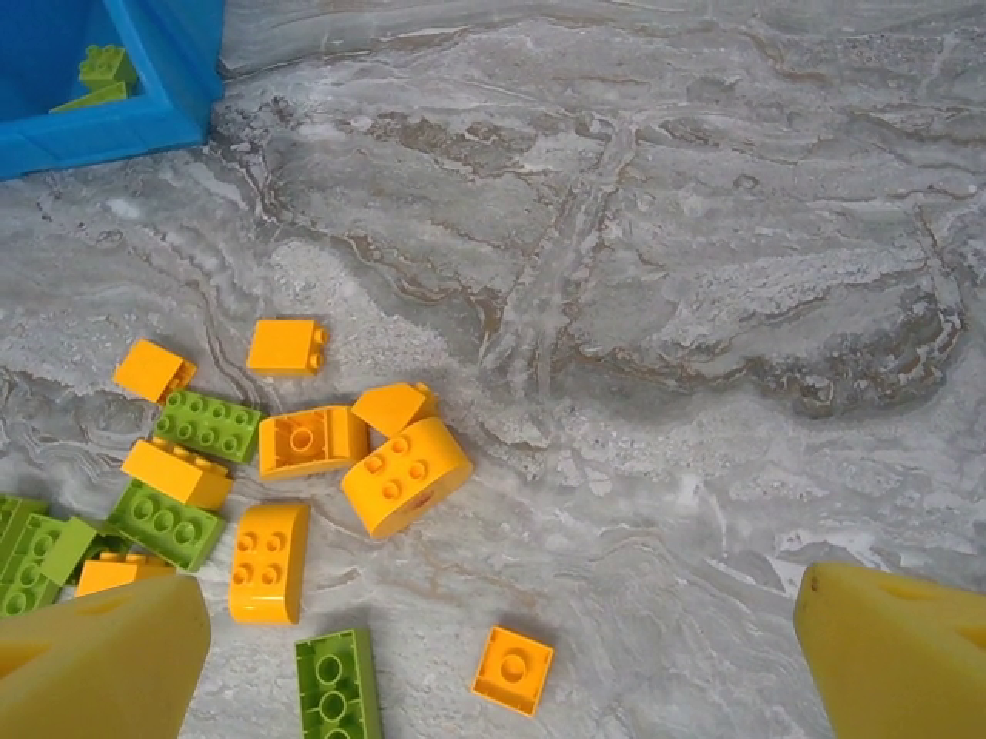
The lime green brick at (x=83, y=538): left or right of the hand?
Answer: left
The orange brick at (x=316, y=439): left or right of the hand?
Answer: left
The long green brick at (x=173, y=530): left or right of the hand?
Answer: left
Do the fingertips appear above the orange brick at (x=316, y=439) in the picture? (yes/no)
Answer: no
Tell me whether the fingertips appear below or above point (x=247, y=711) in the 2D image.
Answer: above
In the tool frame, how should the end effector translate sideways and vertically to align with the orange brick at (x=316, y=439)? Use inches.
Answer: 3.9 to the left; 4.1 down
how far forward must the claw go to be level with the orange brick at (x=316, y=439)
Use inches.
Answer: 8.5
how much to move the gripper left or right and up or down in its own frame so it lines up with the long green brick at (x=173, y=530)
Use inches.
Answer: 7.2 to the left; 6.0 down
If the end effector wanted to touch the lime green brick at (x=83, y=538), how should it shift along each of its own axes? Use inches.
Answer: 8.7 to the left; 5.7 down; 7.1 forward
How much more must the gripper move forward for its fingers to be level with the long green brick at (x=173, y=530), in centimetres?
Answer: 19.7
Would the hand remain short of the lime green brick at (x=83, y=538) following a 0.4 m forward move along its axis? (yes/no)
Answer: no
